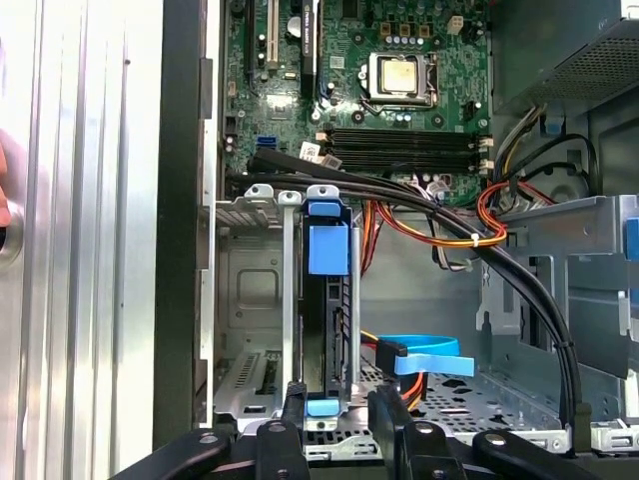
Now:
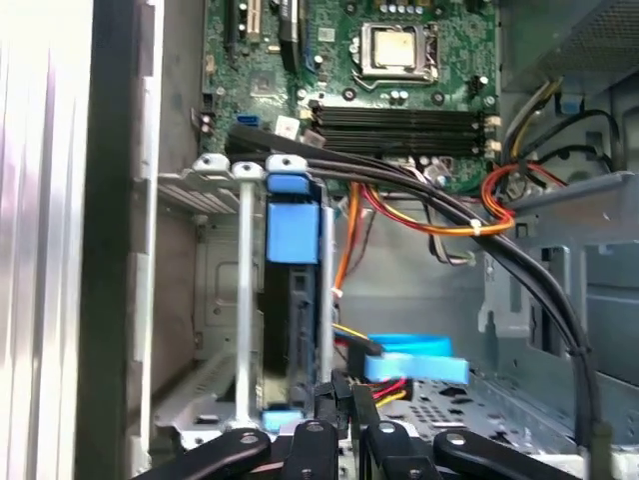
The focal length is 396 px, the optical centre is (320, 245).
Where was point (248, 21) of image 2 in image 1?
[267, 51]
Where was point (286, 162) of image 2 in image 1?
[322, 191]
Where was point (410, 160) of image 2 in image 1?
[414, 177]
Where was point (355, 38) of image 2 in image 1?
[363, 66]
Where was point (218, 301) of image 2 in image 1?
[240, 305]
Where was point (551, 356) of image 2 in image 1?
[539, 350]
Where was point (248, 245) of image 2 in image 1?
[291, 260]
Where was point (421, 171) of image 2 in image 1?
[424, 187]
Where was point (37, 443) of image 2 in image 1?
[74, 438]
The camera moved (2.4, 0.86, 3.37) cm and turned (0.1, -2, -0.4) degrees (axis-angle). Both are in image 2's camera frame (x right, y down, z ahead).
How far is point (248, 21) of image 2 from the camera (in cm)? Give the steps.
Same point in image 1: (267, 51)
Lens distortion: small
Corrected for the turn = (267, 51) rotated by (-0.1, 2, 0.4) degrees = (282, 52)
Disparity in x = 282 - 248 = 34 px
Pixels from centre = 282 - 320 = -38 px
Depth = (focal length · move right - pixels from centre · move ahead) / disparity = (396 · 2.4 - (-38) · 3.37) / 34 = (950.4 - (-128.06)) / 34 = 1078.46 / 34 = 31.7 cm
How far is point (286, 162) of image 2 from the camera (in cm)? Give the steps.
Same point in image 1: (322, 191)
Lens distortion: small
Corrected for the turn = (322, 191) rotated by (-0.1, 2, 0.4) degrees = (336, 192)
Disparity in x = 336 - 286 = 50 px
Pixels from centre = 336 - 320 = 16 px
Depth = (focal length · move right - pixels from centre · move ahead) / disparity = (396 · 2.4 - 16 · 3.37) / 50 = (950.4 - 53.92) / 50 = 896.48 / 50 = 17.9 cm
